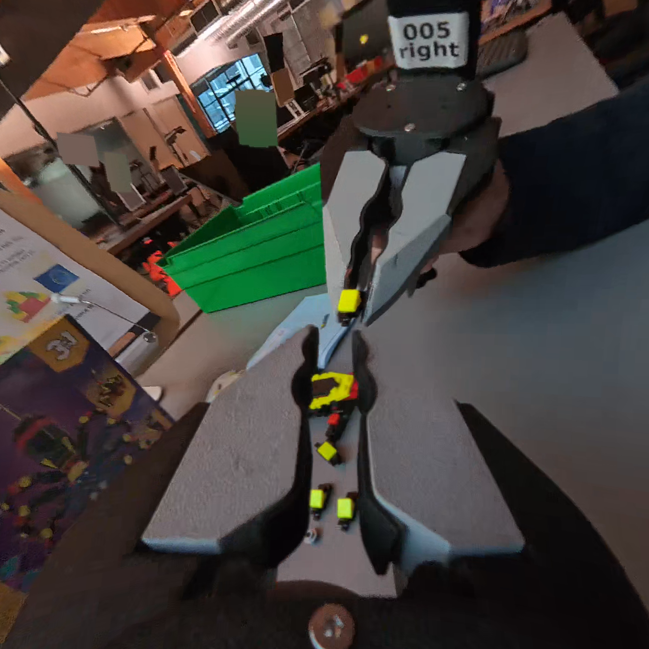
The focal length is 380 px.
In this image, the depth of the spot at (592, 223) is roughly 11.1 inches.
Looking through the camera, the spot at (35, 490) is about 9.0 inches away.
Checking the spot at (487, 325) against the spot at (301, 425), the one with less depth is the spot at (301, 425).
The nearer to the camera, of the spot at (150, 453) and the spot at (342, 471), is the spot at (150, 453).
The scene depth at the spot at (600, 23) is 100.6 inches.
